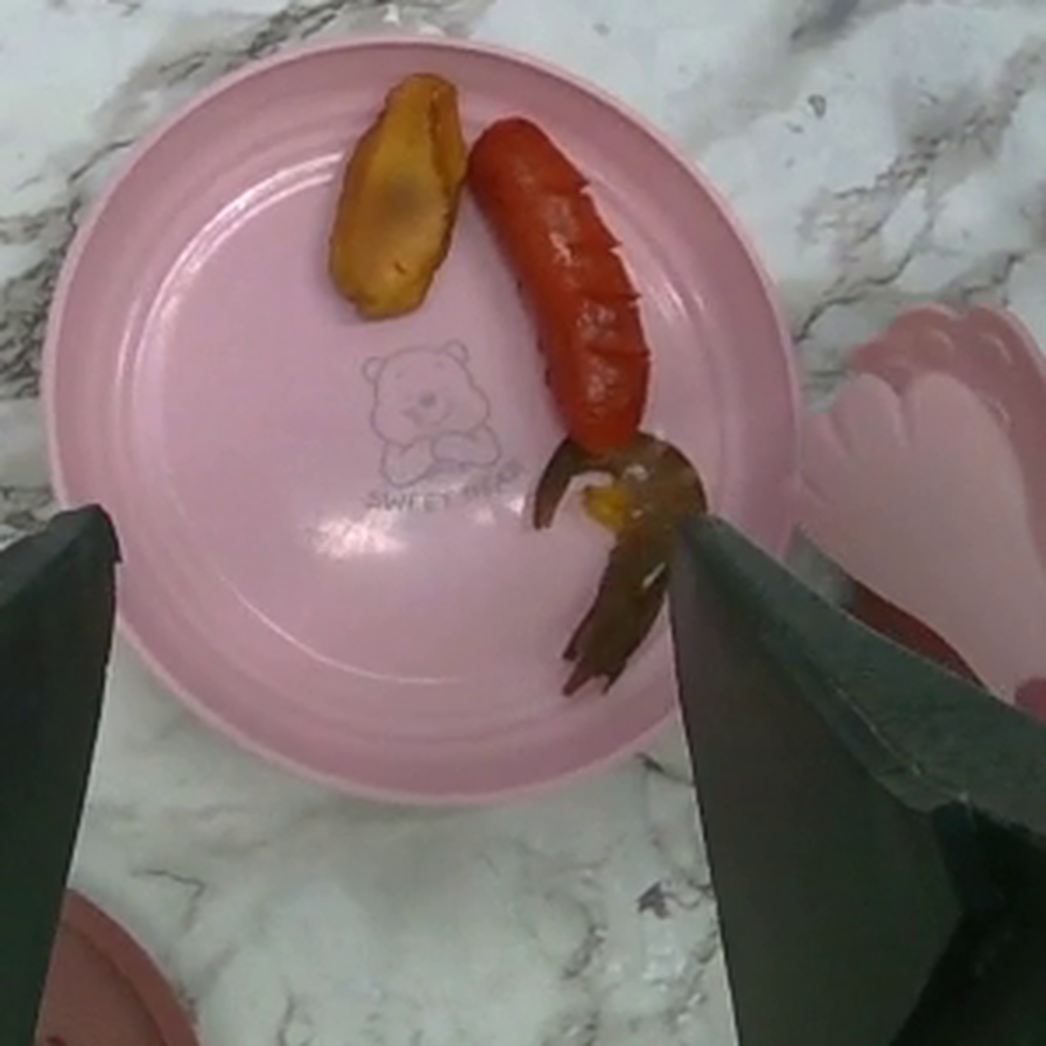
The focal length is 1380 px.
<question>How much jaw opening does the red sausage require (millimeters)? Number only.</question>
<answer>27</answer>
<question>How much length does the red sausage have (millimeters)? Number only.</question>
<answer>93</answer>
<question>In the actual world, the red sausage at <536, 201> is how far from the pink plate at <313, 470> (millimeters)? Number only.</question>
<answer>94</answer>
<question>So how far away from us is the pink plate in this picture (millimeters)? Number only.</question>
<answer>361</answer>
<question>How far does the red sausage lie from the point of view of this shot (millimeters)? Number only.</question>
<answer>370</answer>
